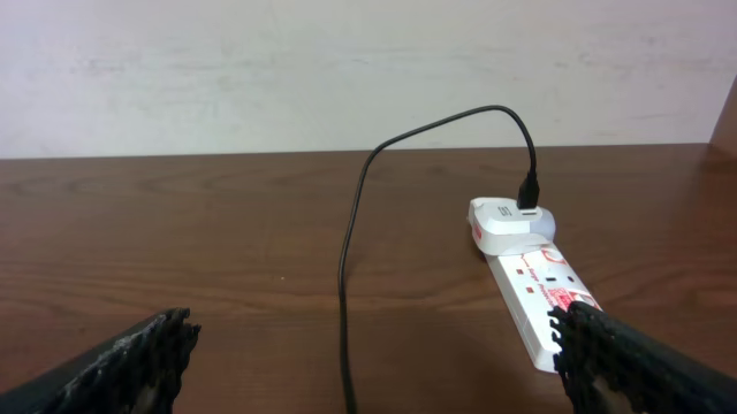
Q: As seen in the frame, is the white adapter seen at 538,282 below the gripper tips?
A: No.
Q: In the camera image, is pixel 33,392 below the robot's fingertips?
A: Yes.
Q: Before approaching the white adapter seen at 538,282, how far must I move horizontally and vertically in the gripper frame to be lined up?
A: Shift 138 mm to the right and 109 mm down.
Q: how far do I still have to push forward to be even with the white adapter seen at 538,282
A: 176 mm forward.
